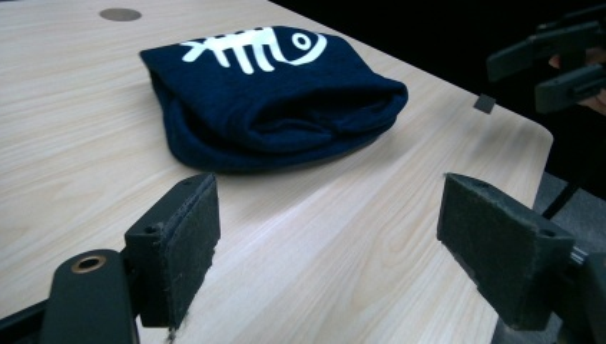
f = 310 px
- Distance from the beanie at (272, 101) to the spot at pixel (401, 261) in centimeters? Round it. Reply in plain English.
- Somewhere around 14 centimetres.
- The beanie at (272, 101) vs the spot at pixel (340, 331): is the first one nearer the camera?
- No
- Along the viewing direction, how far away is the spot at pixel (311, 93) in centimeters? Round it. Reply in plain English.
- Somewhere near 23 centimetres.
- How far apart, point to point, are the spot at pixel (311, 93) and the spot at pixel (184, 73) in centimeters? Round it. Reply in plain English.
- Approximately 10 centimetres.
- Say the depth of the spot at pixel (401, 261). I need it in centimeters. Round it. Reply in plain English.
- I'd estimate 20 centimetres.
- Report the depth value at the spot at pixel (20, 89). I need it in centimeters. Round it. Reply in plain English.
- 27 centimetres.
